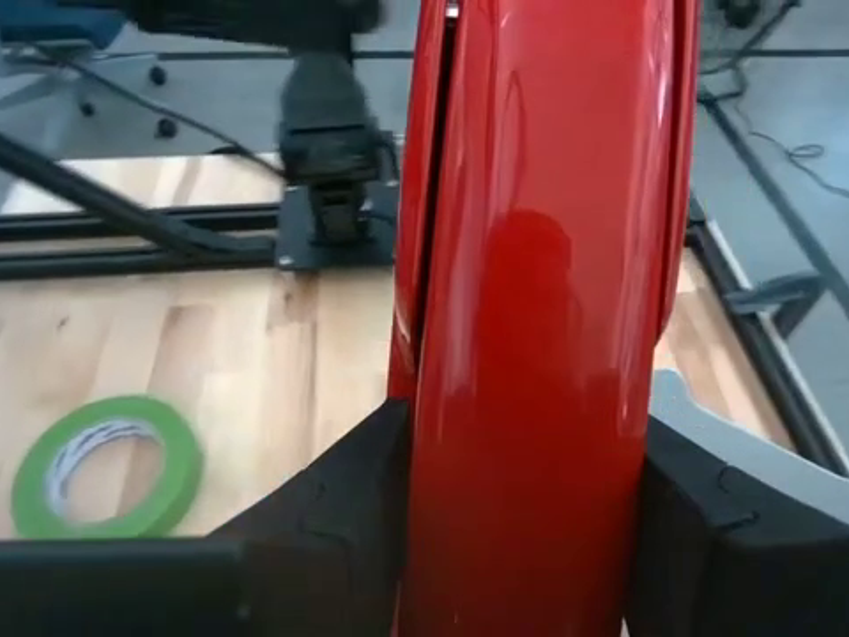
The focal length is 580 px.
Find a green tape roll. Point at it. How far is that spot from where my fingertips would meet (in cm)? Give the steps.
Where the fingertips would meet: at (500, 420), depth ≈ 10.9 cm
Green tape roll: at (121, 416), depth ≈ 43.3 cm
Forward = object depth − fingertip depth = 43.3 − 10.9 = 32.4 cm
Right of the fingertips ≈ -25.6 cm
Down from the fingertips ≈ 5.3 cm
Straight-line distance = √(forward² + right² + down²) = √(32.4² + (-25.6)² + 5.3²) = 41.6 cm
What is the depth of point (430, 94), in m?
0.079
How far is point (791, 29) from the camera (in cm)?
283.9
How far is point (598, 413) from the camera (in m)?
0.073
